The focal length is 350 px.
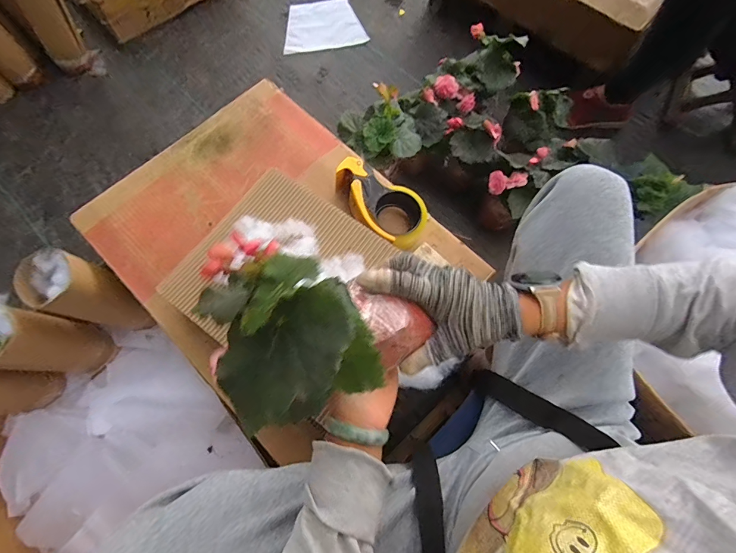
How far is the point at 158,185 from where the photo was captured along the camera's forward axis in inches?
24.85

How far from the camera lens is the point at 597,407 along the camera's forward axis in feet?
1.36

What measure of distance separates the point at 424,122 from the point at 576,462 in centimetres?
69.2

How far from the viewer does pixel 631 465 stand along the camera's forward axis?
0.24 meters

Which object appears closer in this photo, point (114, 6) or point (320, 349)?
point (320, 349)

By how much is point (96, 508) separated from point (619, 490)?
841 mm

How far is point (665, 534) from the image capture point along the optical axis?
187mm

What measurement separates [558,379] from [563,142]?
22.67 inches

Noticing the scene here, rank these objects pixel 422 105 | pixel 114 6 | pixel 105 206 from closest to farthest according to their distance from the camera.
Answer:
pixel 105 206
pixel 422 105
pixel 114 6

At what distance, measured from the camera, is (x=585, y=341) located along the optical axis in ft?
0.98

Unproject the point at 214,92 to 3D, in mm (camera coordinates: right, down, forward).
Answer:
(-426, -510, 984)

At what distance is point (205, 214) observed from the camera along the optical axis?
2.040 ft

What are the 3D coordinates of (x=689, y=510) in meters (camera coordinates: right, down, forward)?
(0.170, 0.124, 0.188)

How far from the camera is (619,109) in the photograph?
935 mm

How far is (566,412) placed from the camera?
40.0 centimetres

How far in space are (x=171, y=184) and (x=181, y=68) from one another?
0.60 meters

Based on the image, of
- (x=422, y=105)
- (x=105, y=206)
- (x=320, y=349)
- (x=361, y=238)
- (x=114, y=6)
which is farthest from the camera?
(x=114, y=6)

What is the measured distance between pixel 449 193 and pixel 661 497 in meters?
0.78

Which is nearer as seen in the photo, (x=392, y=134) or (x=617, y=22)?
(x=392, y=134)

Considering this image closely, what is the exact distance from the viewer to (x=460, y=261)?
598 millimetres

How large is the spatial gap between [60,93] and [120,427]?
93.7 cm

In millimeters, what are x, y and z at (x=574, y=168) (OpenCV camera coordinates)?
(277, -145, 477)

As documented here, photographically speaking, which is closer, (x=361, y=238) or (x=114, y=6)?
(x=361, y=238)
